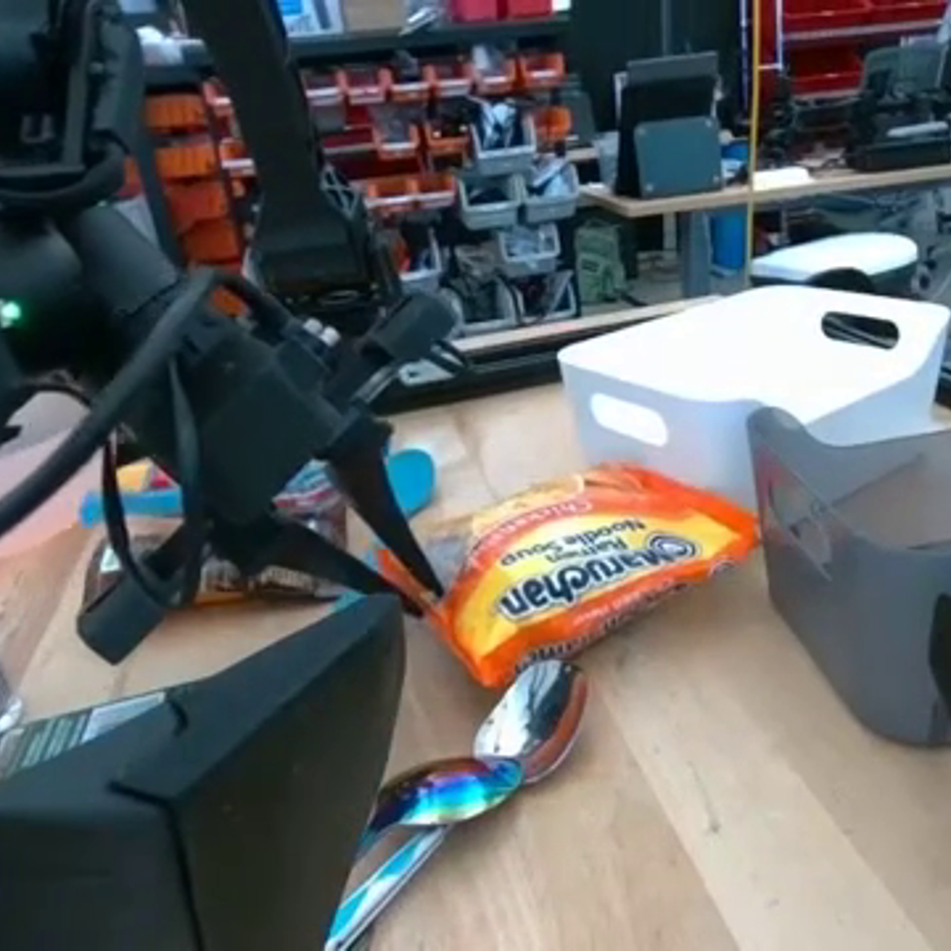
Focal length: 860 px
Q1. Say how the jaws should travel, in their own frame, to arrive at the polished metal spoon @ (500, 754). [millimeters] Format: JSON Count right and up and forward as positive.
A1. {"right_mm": -39, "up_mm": -133, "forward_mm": 144}

